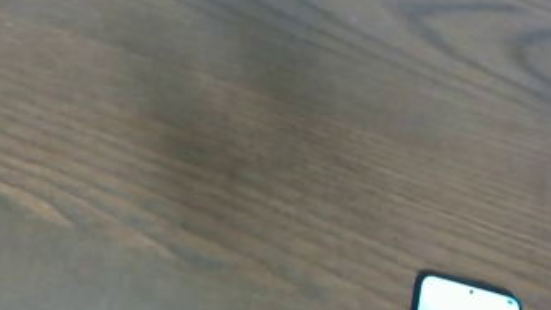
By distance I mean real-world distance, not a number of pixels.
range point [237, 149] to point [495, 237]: 202 mm
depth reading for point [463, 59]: 475 mm
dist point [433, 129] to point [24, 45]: 319 mm
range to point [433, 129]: 446 mm
